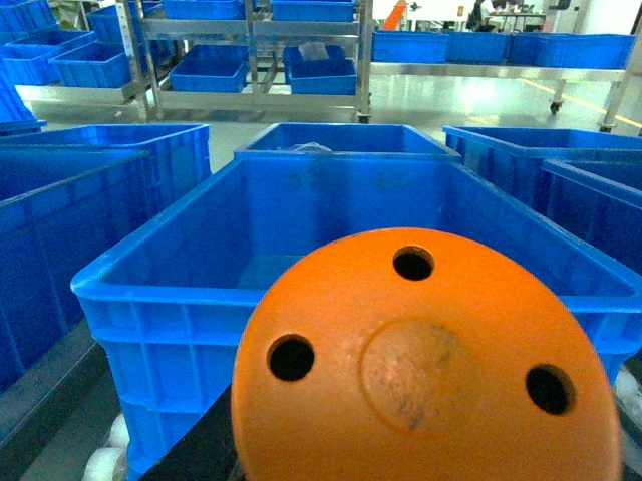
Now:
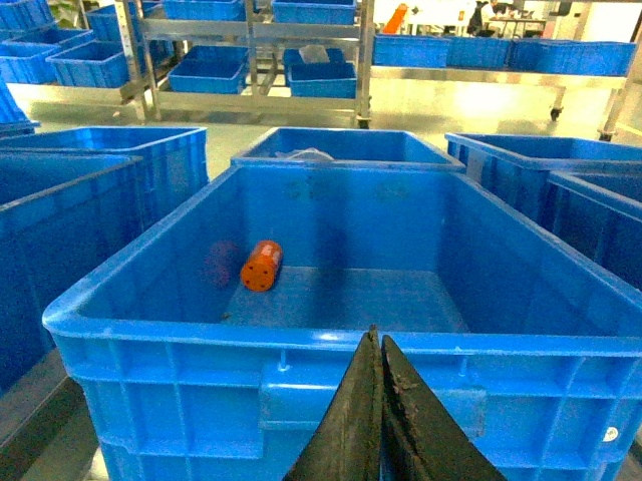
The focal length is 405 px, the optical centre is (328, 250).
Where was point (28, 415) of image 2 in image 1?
[50, 388]
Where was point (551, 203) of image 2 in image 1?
[545, 190]
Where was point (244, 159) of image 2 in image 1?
[247, 152]
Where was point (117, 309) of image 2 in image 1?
[134, 282]
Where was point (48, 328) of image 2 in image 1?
[77, 293]
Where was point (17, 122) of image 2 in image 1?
[24, 122]
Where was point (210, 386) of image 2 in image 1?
[222, 344]
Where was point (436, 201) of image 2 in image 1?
[434, 190]
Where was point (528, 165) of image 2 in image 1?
[522, 154]
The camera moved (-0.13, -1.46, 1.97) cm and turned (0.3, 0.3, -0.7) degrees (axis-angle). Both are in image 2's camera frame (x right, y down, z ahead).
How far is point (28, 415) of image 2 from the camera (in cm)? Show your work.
Match in image 1: (50, 388)
Lens distortion: small
With the camera's turn undone = (50, 388) rotated by (-0.3, -0.3, 0.7) degrees = (45, 387)
Shift in y = 387 − 415 = -28 px
Pixels from centre = 387 − 250 = 137 px
Depth = (focal length × move down − pixels from centre × move ahead) / shift = (405 × (-1.46) − 137 × 1.97) / (-28) = (-591.3 − 269.89) / (-28) = -861.19 / (-28) = 30.8 cm
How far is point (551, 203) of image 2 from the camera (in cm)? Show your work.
Match in image 1: (545, 190)
Lens distortion: small
With the camera's turn undone = (545, 190) rotated by (-0.3, -0.3, 0.7) degrees = (543, 195)
Shift in x = 543 − 551 = -8 px, too small to triangulate
Estimated depth ≈ 59.4 cm
